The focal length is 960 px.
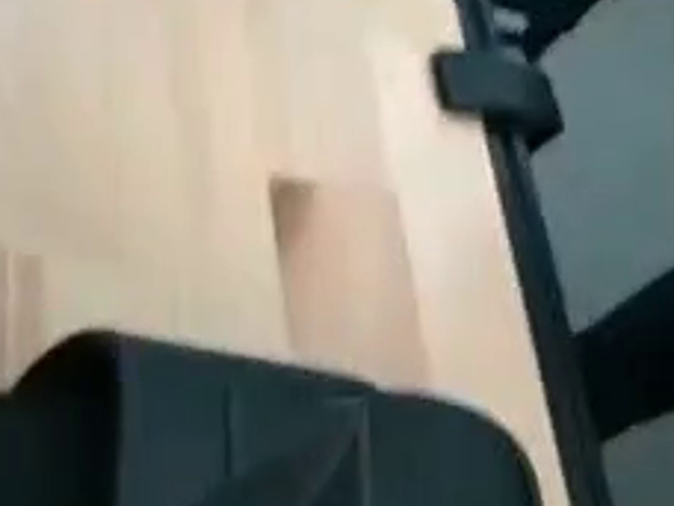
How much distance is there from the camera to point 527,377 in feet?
1.014

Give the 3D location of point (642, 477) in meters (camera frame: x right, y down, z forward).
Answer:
(0.104, 0.076, 0.314)

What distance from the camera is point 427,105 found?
0.340 meters

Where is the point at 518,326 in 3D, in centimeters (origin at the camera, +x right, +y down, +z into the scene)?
(6.1, 2.5, 31.6)

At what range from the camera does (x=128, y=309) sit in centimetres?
25.7

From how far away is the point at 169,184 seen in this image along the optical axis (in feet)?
0.914

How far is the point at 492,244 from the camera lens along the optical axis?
32.7 cm

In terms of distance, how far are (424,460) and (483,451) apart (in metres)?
0.022

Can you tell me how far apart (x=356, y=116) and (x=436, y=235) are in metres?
0.048

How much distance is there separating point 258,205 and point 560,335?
0.113 metres

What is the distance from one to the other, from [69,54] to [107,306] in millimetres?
76

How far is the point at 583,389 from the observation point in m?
0.318

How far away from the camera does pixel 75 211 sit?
26.2 cm

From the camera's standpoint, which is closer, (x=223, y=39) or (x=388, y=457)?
(x=388, y=457)

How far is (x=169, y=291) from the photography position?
0.265 meters

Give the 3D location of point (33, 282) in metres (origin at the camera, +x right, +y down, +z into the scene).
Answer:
(-0.074, 0.007, 0.249)

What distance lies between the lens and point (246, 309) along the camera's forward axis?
0.895 ft

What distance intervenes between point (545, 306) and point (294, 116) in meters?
0.106
